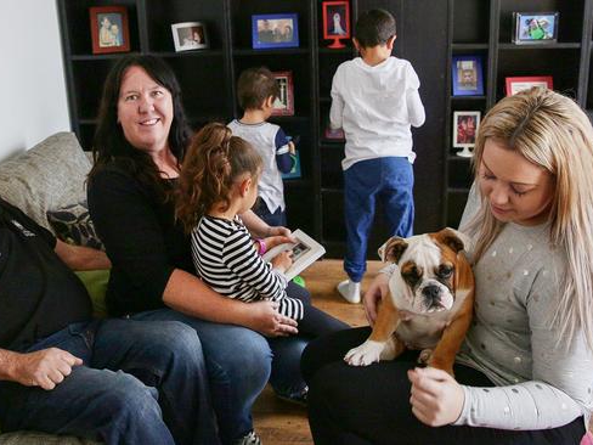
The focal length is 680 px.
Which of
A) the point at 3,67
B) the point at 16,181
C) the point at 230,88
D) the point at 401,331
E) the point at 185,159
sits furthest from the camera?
the point at 230,88

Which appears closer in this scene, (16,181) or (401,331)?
(401,331)

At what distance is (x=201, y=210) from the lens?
1.89m

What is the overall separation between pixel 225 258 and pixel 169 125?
52cm

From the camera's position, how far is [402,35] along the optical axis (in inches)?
138

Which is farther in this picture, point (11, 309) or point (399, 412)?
point (11, 309)

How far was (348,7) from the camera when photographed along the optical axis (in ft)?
11.8

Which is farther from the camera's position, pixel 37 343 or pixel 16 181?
pixel 16 181

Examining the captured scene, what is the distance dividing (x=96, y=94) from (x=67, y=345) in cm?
249

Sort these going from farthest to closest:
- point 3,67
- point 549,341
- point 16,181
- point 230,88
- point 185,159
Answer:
point 230,88 > point 3,67 > point 16,181 > point 185,159 > point 549,341

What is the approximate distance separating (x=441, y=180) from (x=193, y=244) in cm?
206

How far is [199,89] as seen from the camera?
4070 millimetres

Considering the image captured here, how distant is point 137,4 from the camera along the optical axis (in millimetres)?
3629

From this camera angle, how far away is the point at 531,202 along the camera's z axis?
1.30 metres

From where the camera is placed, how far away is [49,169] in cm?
272

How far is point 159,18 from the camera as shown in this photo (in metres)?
3.87

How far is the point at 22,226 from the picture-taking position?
2010 mm

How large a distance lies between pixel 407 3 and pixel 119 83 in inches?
75.1

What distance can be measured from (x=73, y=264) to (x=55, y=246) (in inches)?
3.5

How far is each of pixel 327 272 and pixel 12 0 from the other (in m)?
2.05

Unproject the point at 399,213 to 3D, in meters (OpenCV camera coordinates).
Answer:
(0.50, -0.04, 3.31)

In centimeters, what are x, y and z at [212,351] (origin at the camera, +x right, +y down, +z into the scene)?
(-24, 36, 191)

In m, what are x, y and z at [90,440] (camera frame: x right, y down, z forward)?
(-0.48, 0.51, 1.59)
